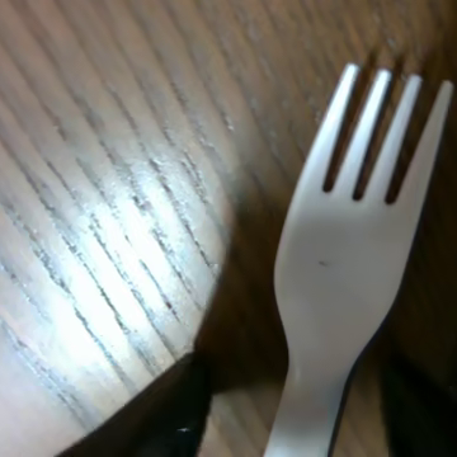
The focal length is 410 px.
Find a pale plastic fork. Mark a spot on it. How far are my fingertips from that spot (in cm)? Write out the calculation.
Where the fingertips would meet: at (286, 375), depth: about 9.5 cm
Pale plastic fork: at (347, 235), depth: about 8.5 cm
Ahead = object depth - fingertip depth = 8.5 - 9.5 = -1.0 cm
Right of the fingertips: about 1.3 cm
Down from the fingertips: about -3.2 cm
Total distance = sqrt(ahead^2 + right^2 + down^2) = sqrt((-1.0)^2 + 1.3^2 + (-3.2)^2) = 3.6 cm
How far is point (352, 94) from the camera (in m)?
0.076
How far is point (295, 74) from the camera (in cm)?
7.6
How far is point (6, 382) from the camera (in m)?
0.097
